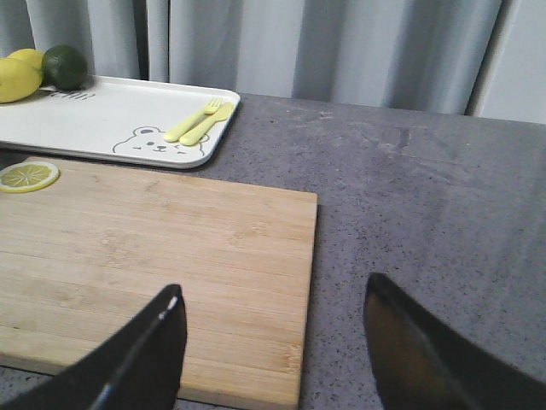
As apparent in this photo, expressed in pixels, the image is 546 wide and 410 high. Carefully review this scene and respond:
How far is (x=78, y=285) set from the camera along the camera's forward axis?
1.037ft

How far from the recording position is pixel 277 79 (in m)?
0.748

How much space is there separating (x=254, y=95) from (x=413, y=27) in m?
0.279

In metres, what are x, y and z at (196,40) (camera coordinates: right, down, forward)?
(-0.127, -0.267, 0.730)

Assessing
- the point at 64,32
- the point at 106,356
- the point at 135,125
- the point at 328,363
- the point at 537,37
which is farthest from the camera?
the point at 64,32

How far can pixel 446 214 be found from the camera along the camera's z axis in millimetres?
457

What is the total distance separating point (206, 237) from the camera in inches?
14.58

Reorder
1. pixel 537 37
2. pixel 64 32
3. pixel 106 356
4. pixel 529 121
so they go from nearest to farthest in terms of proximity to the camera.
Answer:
pixel 106 356, pixel 537 37, pixel 529 121, pixel 64 32

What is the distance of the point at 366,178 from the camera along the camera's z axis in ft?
1.677

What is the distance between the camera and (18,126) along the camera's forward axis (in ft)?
1.832

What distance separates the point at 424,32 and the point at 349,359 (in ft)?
1.875

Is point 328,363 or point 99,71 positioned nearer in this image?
point 328,363

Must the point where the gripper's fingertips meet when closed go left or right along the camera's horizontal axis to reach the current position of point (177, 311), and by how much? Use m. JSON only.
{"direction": "left", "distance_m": 0.025}

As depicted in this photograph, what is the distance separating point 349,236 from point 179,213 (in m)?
0.165

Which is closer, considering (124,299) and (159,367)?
(159,367)

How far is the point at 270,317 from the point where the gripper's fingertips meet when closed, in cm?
19.3

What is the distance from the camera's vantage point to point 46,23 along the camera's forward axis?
0.744m

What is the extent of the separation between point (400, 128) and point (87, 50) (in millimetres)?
576

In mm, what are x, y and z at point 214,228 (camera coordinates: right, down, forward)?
(-51, 30, 382)

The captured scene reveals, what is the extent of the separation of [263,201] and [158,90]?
38.3 cm

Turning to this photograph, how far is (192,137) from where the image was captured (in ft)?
1.822

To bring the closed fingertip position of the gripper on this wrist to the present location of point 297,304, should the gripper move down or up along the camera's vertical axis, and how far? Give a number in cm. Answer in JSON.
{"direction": "down", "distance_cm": 4.9}

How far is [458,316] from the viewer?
0.334 metres

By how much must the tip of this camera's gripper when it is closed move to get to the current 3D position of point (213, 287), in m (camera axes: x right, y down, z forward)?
(-0.046, 0.038, 0.204)

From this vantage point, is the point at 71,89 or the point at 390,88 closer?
the point at 71,89

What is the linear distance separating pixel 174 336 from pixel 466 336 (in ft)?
0.944

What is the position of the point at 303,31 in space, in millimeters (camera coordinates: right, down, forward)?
(55, -271, 699)
